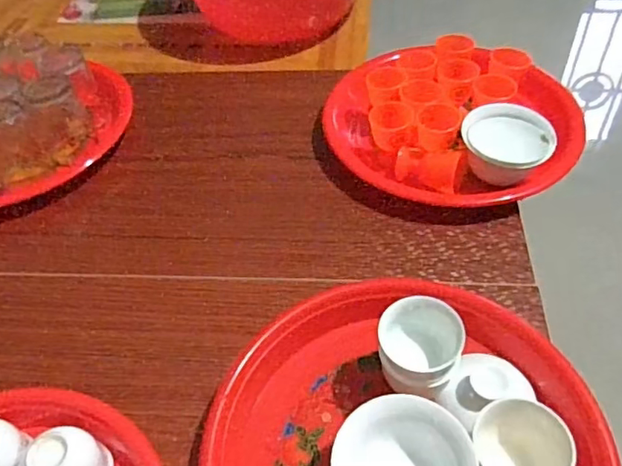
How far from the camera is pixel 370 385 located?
1.362 ft

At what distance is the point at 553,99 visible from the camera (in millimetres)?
571

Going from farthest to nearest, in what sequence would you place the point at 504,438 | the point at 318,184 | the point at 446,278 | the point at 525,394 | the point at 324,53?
the point at 324,53
the point at 318,184
the point at 446,278
the point at 525,394
the point at 504,438

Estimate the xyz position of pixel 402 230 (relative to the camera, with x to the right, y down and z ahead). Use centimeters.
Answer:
(8.5, -0.3, 51.6)

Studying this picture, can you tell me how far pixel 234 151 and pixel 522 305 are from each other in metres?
0.336

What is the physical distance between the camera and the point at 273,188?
0.578 metres

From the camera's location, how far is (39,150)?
0.614 metres

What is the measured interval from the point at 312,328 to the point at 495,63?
0.356m

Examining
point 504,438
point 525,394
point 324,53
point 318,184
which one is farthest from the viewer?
point 324,53

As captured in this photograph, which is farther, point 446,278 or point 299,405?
point 446,278

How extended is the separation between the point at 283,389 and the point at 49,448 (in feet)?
0.516

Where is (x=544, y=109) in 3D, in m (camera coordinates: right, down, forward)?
(0.240, -0.127, 0.572)

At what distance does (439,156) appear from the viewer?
520 mm

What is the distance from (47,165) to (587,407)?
556mm

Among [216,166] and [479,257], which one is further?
[216,166]

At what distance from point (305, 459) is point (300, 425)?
24mm

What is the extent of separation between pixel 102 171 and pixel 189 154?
0.304 ft

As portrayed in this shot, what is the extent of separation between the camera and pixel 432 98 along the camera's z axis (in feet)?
1.838

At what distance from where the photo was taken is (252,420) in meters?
0.398

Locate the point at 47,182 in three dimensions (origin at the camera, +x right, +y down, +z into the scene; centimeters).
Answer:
(-27.7, -5.3, 59.5)

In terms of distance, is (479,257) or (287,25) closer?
(479,257)

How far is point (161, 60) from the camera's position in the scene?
80.1 centimetres

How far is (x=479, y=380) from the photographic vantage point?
38.7 centimetres
